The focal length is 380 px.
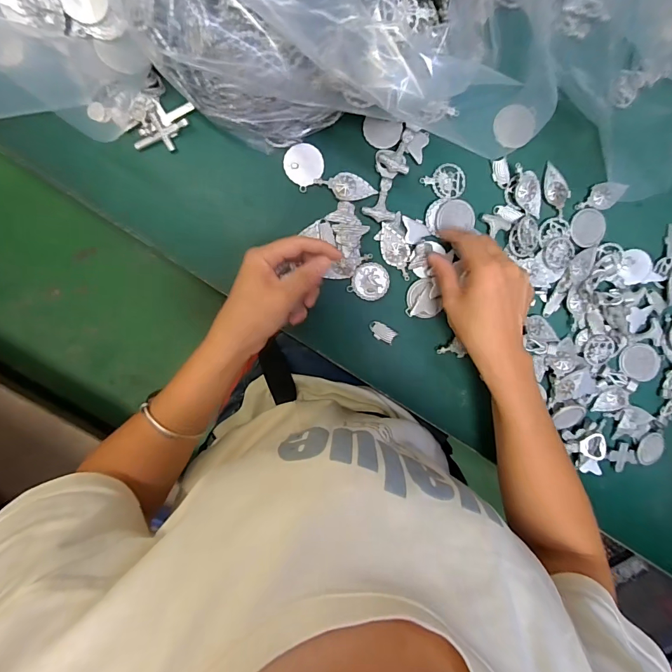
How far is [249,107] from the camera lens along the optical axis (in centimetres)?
30.3

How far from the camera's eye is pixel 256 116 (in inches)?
12.48

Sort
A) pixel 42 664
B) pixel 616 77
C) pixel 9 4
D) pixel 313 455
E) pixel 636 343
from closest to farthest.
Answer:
pixel 42 664, pixel 313 455, pixel 9 4, pixel 616 77, pixel 636 343

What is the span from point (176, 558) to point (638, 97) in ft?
1.79

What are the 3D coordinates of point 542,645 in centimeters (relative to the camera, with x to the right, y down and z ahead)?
(11.0, 16.5, 20.7)

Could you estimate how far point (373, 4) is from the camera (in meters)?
0.27

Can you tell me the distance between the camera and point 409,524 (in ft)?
0.76

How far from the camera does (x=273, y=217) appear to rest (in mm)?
374

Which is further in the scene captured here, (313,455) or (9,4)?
(9,4)

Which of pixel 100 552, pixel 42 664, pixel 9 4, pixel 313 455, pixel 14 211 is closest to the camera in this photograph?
pixel 42 664

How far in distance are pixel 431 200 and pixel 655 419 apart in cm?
36.4

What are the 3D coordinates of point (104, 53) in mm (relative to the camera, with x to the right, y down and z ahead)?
(-189, -231, 308)

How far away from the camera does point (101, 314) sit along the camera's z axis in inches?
39.27

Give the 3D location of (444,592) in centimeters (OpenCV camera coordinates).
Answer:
(6.0, 14.0, 21.3)

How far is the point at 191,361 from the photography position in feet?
1.02

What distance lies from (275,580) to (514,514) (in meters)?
0.28

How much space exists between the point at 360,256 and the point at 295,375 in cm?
20.1

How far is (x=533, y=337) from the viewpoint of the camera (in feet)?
1.34

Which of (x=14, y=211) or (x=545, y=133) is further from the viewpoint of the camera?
(x=14, y=211)

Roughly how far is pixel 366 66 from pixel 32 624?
37.4 cm

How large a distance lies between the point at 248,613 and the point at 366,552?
0.216 ft

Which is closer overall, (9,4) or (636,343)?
(9,4)

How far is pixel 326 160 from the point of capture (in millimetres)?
364
